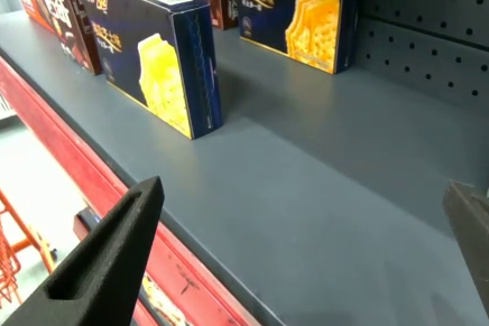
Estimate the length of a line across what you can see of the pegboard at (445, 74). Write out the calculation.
Physical span ≈ 5.6 cm
Opposite edges: (439, 97), (454, 42)
Span in the image = √((454 - 439)² + (97 - 42)²) = 57 px
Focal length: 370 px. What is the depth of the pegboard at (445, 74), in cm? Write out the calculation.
Depth = focal length · physical span / span in the image = 370 · 5.6 / 57 = 36.4 cm
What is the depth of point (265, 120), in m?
0.36
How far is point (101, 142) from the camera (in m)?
0.33
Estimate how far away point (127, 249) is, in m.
0.09
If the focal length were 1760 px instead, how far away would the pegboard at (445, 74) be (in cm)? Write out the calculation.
Depth = focal length · physical span / span in the image = 1760 · 5.6 / 57 = 172.9 cm
